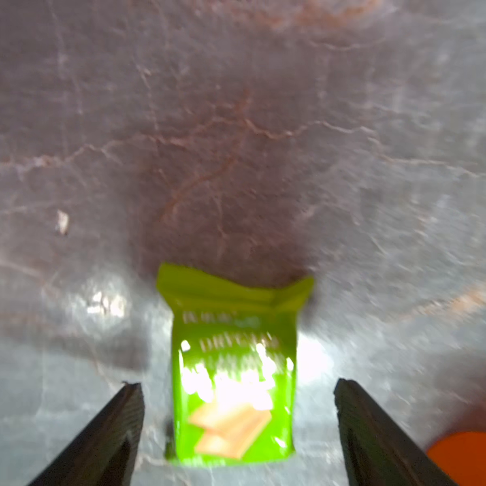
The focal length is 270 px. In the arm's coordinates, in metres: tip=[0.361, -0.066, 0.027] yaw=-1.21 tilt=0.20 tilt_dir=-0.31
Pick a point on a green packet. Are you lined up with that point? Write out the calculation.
Green packet: at (233, 348)
Where the gripper would land: (240, 395)
Gap right in the picture ≈ -0.002 m
Gap up in the picture ≈ 0.019 m
Picture right, in the arm's axes = (cos(yaw), sin(yaw)) = (cos(-1.21), sin(-1.21)) = (0.353, -0.936)
Picture up, in the arm's axes = (-sin(yaw), cos(yaw)) = (0.936, 0.353)
Move = gap right × picture right + gap up × picture up = -0.002 × (0.353, -0.936) + 0.019 × (0.936, 0.353) = (0.017, 0.009) m
Goal = tip + move = (0.361, -0.066) + (0.017, 0.009) = (0.378, -0.057) m
Distance to move = √(0.017² + 0.009²) = 0.019 m
Lined up (within 0.02 m)? 0.019 < 0.02, so yes
